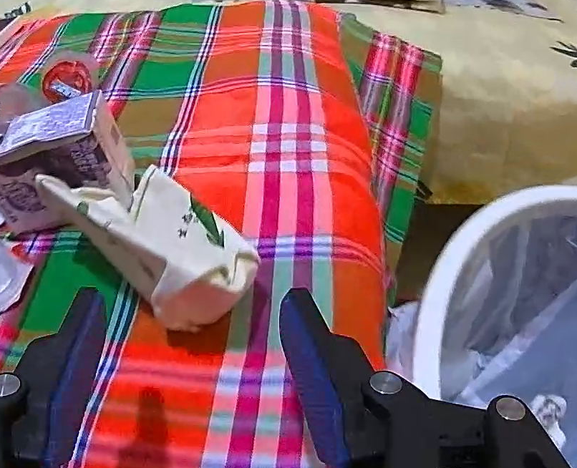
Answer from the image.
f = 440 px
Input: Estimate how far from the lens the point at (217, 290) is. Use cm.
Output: Roughly 14.9 cm from the viewpoint.
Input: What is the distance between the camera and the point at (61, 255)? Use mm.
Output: Maybe 194 mm.
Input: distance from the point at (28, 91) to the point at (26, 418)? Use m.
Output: About 0.220 m.
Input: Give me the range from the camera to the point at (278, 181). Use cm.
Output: About 22.6 cm.
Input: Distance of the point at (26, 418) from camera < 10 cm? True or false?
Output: True
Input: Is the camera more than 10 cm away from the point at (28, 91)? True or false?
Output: True
